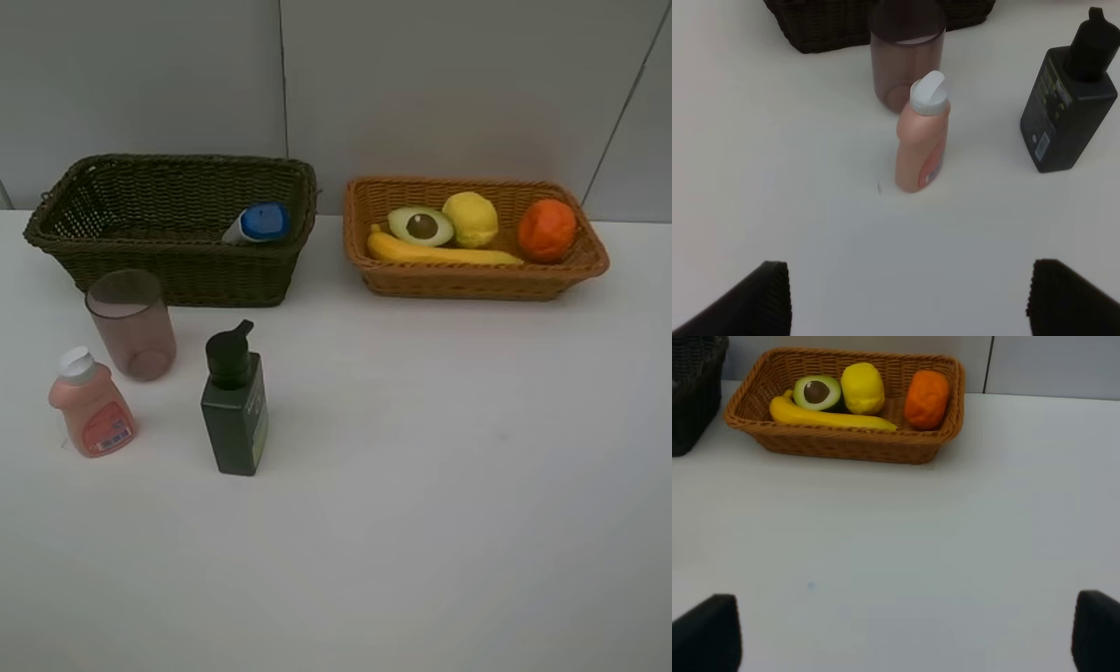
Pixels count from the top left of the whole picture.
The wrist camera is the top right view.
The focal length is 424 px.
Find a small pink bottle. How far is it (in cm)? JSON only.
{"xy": [921, 140], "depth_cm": 32.5}
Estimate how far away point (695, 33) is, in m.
0.497
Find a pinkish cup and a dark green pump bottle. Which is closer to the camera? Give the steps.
Pinkish cup: pixel (906, 56), depth ≈ 36.9 cm
Dark green pump bottle: pixel (1070, 104), depth ≈ 32.8 cm
Comparison: 32.8 < 36.9
Closer: dark green pump bottle
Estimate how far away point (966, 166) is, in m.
0.420
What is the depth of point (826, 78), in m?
0.474
